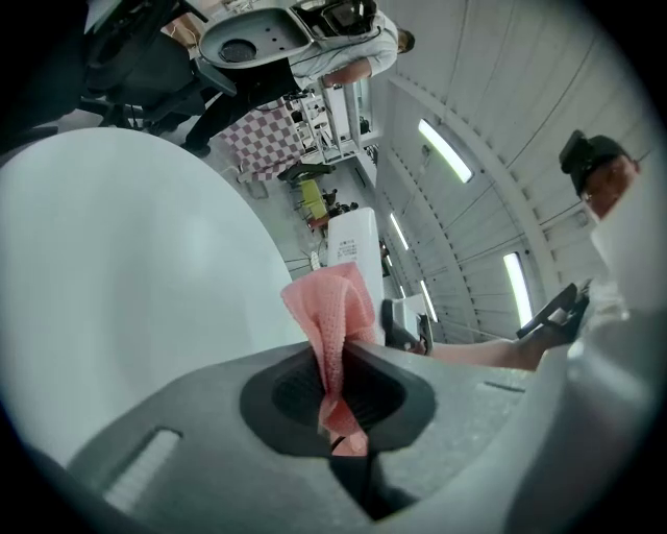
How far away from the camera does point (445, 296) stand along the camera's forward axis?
133.90 inches

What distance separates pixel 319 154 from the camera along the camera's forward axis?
309.2cm

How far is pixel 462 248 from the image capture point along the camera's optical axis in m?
2.438

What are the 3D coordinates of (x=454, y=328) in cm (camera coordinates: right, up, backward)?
(311.9, -165.9, -326.5)

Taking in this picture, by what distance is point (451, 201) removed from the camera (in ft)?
7.452

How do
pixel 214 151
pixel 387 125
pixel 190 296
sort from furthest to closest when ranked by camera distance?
pixel 387 125 → pixel 214 151 → pixel 190 296

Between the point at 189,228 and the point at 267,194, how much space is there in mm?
2271

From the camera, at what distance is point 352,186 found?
4320 mm

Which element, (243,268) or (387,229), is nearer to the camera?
(243,268)

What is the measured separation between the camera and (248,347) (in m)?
0.171

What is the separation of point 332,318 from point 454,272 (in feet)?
12.253

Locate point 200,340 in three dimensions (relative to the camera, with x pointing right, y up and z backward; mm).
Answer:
(-125, -73, -114)

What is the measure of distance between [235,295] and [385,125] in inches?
166.11

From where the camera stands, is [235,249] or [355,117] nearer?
[235,249]

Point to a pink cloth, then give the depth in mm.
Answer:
[331,318], 94 mm

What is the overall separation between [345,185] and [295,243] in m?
2.795

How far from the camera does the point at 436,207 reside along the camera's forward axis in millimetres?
2741

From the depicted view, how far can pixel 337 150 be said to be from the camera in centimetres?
317.4
